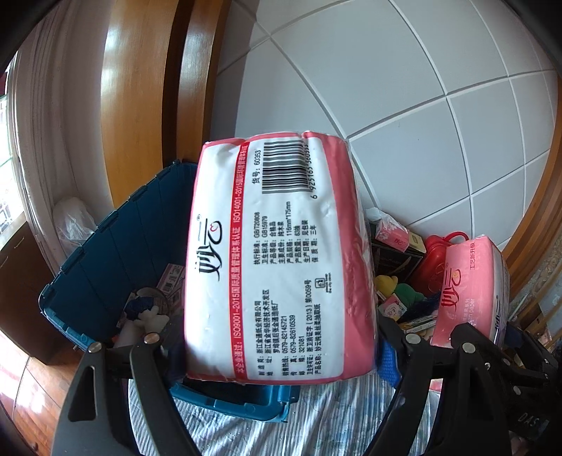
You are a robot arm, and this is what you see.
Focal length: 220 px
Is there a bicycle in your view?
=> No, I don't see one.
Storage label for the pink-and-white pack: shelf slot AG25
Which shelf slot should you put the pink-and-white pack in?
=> It should go in shelf slot AG25.
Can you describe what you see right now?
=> A large pink-and-white pack with printed text is held up close between black gripper fingers, with an open blue bin, a padded white panel, a curtain and assorted items behind it.
Distance from camera: which is greater, the blue container seen at (105, 253) or the point at (327, 86)?
=> the point at (327, 86)
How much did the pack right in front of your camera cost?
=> I can't tell from the photo.
